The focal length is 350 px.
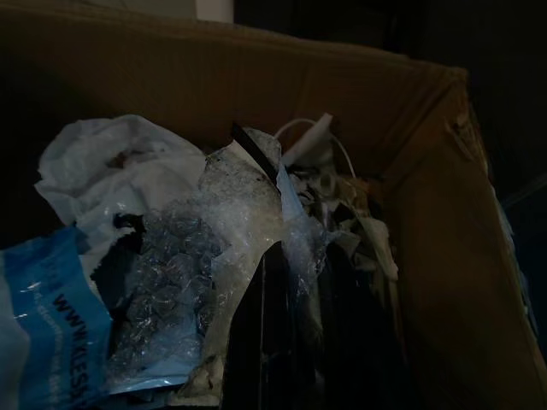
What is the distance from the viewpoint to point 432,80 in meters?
0.309

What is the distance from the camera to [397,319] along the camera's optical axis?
0.355 metres

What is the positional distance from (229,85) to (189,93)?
4.2 cm

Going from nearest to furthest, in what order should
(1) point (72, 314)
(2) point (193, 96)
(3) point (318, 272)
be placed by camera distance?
1. (3) point (318, 272)
2. (1) point (72, 314)
3. (2) point (193, 96)

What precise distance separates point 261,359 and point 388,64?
0.960 feet

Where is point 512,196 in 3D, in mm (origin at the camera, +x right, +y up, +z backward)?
(297, 5, -430)

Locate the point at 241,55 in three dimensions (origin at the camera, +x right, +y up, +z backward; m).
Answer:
(-0.028, 0.124, -0.292)

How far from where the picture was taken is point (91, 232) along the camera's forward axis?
28.2cm

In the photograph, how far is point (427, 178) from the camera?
13.34 inches

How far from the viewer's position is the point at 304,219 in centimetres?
9.8

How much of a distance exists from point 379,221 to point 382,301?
8.2 cm

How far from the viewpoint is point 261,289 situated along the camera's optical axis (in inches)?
3.14

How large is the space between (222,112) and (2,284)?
234 millimetres

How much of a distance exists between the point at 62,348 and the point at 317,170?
0.912 feet

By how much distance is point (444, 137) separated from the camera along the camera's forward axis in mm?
318

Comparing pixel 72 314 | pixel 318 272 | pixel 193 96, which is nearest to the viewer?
pixel 318 272

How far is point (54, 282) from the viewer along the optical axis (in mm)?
252

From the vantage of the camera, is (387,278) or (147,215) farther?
(387,278)

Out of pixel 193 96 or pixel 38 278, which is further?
pixel 193 96

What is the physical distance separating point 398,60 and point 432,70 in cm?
3.1

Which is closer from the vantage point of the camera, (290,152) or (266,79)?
(266,79)

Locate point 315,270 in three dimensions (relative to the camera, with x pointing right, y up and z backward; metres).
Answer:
(0.010, -0.017, -0.084)

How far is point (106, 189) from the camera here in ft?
0.982
